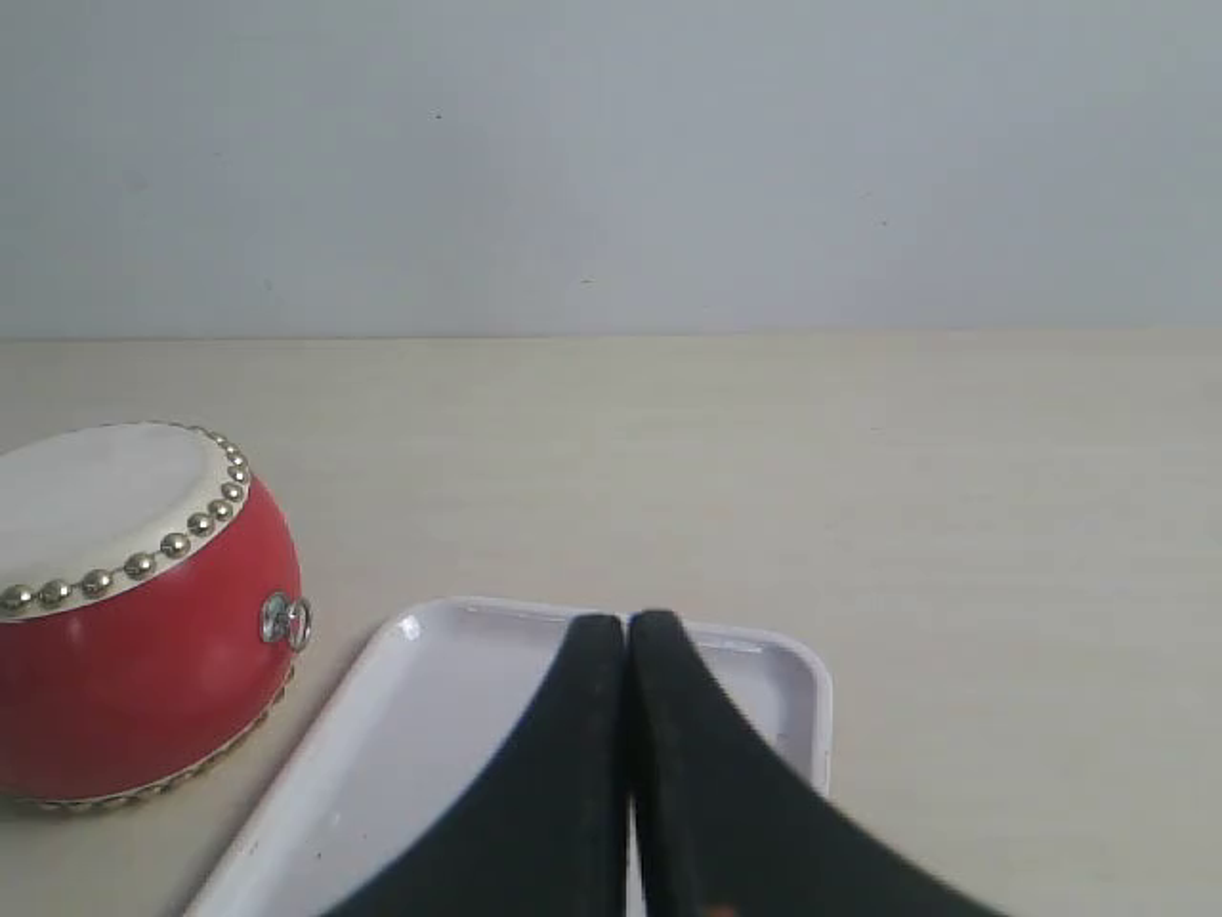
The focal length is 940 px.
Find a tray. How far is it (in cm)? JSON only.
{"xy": [447, 673], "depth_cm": 40.3}
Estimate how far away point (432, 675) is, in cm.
40.4
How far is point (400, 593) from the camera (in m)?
0.46
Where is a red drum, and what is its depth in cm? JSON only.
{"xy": [155, 612], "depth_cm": 32.0}
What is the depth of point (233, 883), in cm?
31.4
